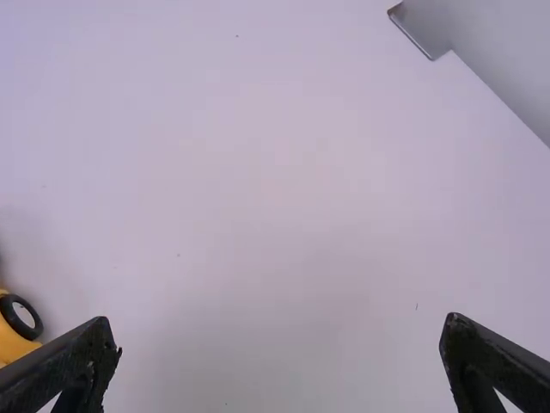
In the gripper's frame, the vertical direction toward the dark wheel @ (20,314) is down.
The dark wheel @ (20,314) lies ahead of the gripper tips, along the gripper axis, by 0.06 meters.
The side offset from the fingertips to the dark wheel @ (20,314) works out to 0.13 meters left.
